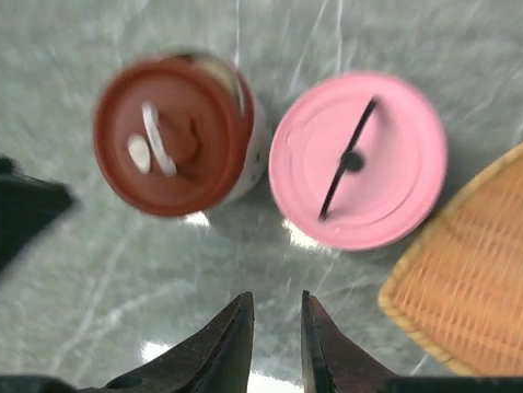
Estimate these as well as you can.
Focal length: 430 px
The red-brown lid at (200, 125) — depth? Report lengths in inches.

about 11.9 in

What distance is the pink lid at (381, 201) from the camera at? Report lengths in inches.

about 11.4 in

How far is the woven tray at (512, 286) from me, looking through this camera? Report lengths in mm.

about 330 mm

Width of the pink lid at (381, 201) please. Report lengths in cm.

about 12.0 cm

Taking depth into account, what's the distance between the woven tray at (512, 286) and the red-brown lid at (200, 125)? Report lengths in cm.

about 26.3 cm

